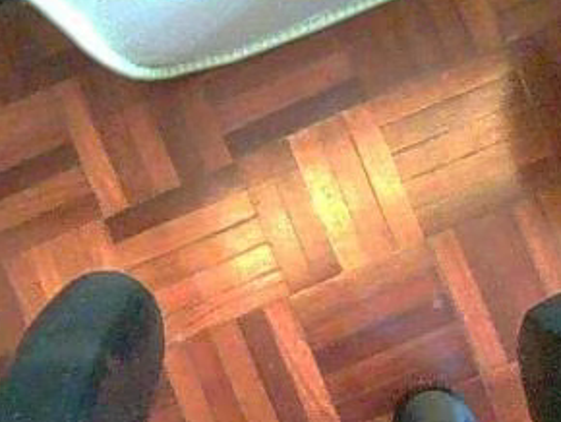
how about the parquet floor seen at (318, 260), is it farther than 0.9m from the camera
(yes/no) No.
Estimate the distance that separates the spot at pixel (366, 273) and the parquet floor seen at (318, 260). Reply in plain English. Approximately 0.043m.
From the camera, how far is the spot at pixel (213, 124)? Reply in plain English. The depth is 0.692m.
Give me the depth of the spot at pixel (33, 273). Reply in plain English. The spot at pixel (33, 273) sits about 0.699m away.
